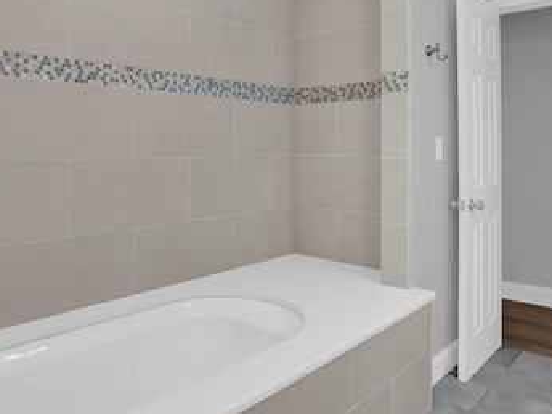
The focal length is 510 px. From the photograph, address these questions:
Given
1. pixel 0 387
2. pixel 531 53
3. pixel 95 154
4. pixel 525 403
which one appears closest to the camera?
pixel 0 387

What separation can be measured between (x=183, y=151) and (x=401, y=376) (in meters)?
1.40

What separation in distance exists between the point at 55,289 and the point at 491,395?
2119 millimetres

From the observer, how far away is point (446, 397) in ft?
8.75

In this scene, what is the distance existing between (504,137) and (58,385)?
3725mm

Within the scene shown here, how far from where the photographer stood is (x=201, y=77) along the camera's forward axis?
2.53 metres

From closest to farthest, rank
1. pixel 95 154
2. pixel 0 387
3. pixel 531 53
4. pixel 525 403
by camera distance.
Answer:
pixel 0 387 < pixel 95 154 < pixel 525 403 < pixel 531 53

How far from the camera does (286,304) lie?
2.28m

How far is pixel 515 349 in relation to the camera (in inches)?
129

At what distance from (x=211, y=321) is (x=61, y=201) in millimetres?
824

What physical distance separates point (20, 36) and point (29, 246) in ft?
2.62

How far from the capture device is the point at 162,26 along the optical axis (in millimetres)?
2313

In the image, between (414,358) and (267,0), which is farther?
(267,0)

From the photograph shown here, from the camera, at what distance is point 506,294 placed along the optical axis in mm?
4291

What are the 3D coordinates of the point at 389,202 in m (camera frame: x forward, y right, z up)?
(2.56, 0.55, 0.03)

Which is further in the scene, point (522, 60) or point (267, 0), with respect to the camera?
point (522, 60)

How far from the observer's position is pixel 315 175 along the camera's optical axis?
3095mm

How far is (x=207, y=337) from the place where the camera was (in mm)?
2280

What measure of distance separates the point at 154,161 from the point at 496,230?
2.09 m

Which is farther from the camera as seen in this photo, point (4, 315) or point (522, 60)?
point (522, 60)

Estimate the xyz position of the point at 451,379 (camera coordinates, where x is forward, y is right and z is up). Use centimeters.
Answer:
(285, 91, -89)

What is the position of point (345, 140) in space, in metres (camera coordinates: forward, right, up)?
(2.93, 0.39, 0.39)

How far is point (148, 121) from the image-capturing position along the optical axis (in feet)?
7.54
